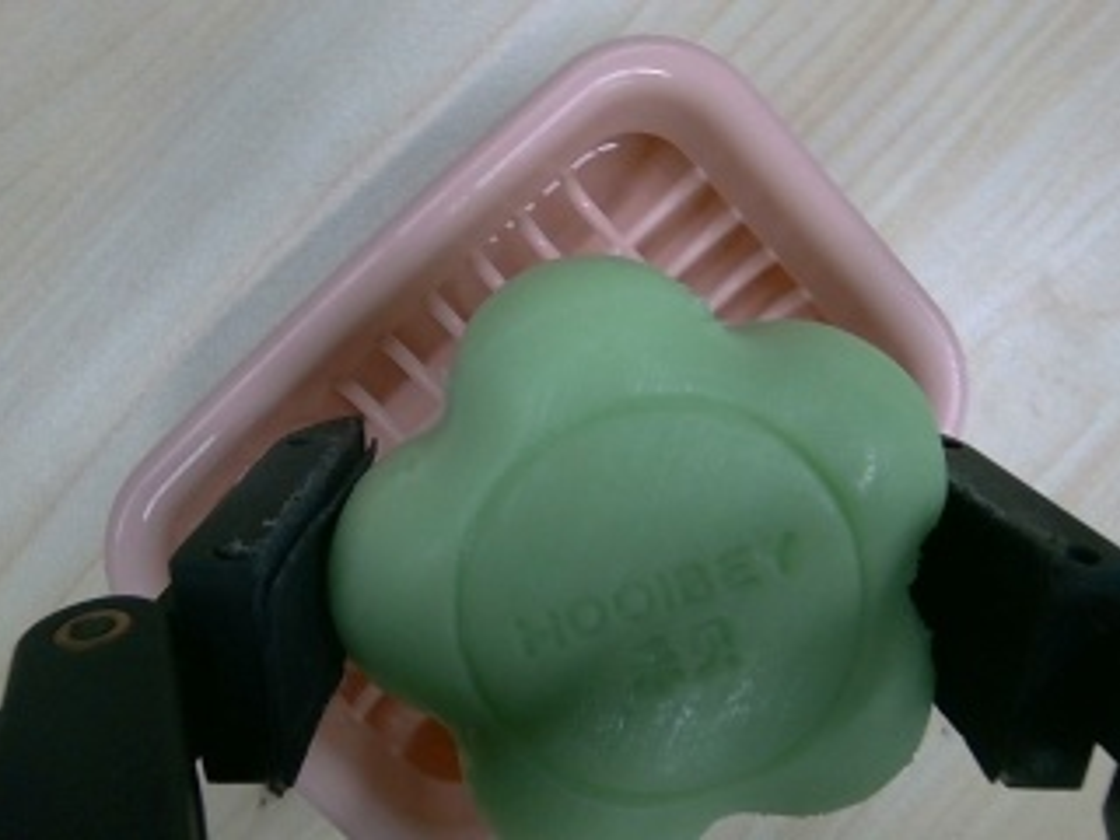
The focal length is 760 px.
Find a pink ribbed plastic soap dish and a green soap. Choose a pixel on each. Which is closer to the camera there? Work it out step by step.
Pink ribbed plastic soap dish: at (645, 166), depth ≈ 13.4 cm
Green soap: at (624, 551), depth ≈ 7.1 cm
Depths: 7.1 < 13.4
Closer to the camera: green soap
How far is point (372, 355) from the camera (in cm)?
12.3
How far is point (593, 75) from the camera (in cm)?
11.2
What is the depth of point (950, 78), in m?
0.14
